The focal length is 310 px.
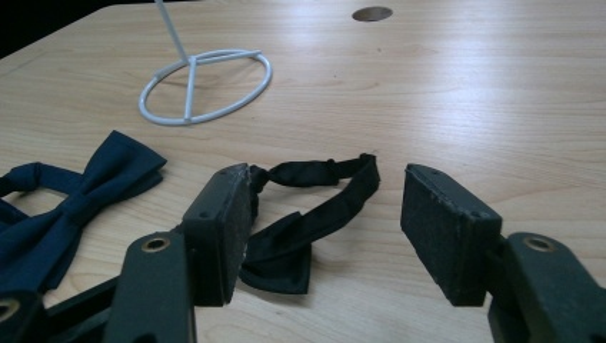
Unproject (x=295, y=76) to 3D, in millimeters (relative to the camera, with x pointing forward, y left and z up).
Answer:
(302, 7, 92)

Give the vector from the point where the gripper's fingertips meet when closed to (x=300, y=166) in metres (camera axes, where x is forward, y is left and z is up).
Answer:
(0.080, 0.010, 0.009)

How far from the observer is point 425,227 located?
0.289 ft

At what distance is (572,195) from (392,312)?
120mm

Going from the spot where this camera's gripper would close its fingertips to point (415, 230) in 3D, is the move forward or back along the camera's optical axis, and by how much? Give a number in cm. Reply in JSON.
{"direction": "back", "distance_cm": 1.7}

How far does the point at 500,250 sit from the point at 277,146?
0.177m

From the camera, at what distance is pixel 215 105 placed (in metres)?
0.287

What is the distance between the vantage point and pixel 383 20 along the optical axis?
0.363 metres

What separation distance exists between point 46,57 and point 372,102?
49.5cm

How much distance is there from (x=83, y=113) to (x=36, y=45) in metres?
0.322

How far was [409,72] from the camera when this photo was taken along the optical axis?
0.276 meters

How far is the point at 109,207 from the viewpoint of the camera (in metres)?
0.215

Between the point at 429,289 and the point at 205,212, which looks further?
the point at 429,289

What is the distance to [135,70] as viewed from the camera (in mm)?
370

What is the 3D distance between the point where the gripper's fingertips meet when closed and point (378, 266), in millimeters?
67

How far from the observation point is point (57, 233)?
0.188m

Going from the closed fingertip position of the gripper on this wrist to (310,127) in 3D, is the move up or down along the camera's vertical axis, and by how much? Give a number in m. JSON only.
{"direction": "up", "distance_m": 0.040}

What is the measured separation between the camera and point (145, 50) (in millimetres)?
412

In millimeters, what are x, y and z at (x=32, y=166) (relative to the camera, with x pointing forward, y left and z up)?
(236, 207, 4)

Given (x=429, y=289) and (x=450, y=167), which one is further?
(x=450, y=167)

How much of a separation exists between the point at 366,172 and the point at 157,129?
0.658 feet

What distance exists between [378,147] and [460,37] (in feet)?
0.590

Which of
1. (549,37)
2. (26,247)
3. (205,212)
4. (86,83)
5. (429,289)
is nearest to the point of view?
(205,212)

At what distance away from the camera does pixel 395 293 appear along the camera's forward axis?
0.146 m

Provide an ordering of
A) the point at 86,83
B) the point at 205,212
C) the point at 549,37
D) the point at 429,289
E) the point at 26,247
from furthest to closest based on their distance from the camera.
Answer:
the point at 86,83 → the point at 549,37 → the point at 26,247 → the point at 429,289 → the point at 205,212

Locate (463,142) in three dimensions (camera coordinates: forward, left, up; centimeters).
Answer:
(20.6, -10.8, 1.9)
